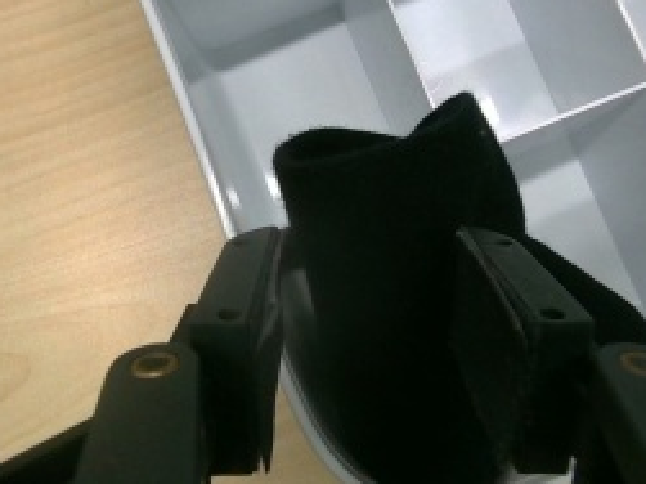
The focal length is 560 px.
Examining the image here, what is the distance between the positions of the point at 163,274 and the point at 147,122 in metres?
0.06

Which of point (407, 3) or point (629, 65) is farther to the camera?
point (407, 3)

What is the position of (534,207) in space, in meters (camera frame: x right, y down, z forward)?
(0.078, -0.013, 0.206)

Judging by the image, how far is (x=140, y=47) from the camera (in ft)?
0.69

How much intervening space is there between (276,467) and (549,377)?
150mm

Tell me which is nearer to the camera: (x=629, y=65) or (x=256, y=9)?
(x=629, y=65)

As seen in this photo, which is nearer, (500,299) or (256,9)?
(500,299)

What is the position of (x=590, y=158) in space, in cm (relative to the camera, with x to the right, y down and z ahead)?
(9.6, -3.0, 20.0)

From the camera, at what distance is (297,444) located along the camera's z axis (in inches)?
7.91

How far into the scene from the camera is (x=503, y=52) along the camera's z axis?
8.36 inches

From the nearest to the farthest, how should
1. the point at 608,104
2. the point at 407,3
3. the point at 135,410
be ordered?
the point at 135,410
the point at 608,104
the point at 407,3

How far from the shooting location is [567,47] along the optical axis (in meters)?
0.19

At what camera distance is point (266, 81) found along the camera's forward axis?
0.21 m

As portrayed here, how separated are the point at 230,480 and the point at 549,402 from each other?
0.509 feet

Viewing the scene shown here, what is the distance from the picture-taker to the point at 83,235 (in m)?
0.21

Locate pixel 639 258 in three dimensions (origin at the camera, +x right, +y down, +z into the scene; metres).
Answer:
(0.110, 0.006, 0.194)

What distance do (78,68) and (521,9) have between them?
0.550 ft

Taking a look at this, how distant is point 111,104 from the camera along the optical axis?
209mm

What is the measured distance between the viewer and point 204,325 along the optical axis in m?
0.07

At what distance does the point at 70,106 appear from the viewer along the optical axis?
208mm

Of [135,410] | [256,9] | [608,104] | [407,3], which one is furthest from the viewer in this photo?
[407,3]

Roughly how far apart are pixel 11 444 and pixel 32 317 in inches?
1.82

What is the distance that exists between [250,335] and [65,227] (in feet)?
0.52
